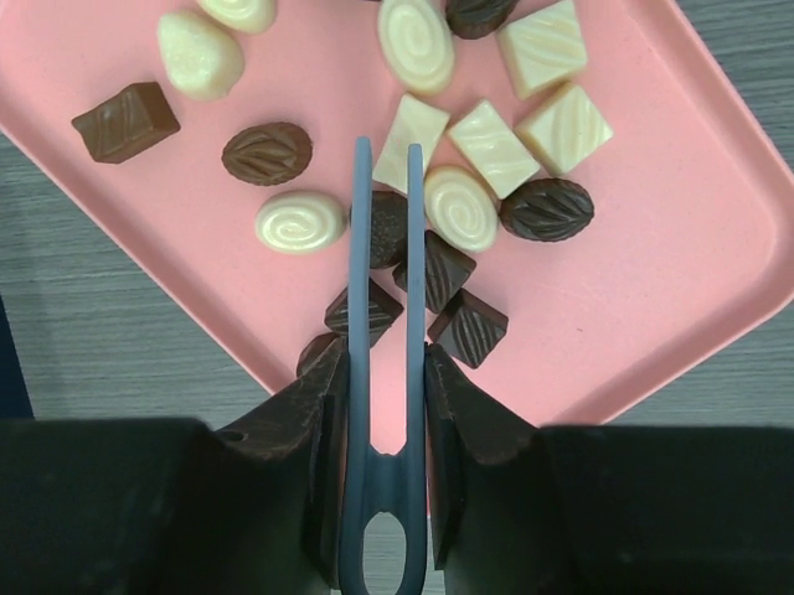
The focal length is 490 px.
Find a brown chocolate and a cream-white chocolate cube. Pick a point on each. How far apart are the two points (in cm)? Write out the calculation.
Brown chocolate: pixel (137, 118), depth ~ 18.7 cm
Cream-white chocolate cube: pixel (486, 141), depth ~ 17.9 cm
Offset in the image plane ~ 13.5 cm
Depth offset = 18.7 - 17.9 = 0.8 cm
Straight-line distance = sqrt(offset in the image plane**2 + depth offset**2) = sqrt(13.5**2 + 0.8**2) = 13.5 cm
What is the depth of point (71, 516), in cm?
3.0
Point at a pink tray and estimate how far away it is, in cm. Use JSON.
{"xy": [682, 263], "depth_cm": 19.9}
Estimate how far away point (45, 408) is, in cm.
25.6
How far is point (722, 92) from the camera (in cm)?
17.1
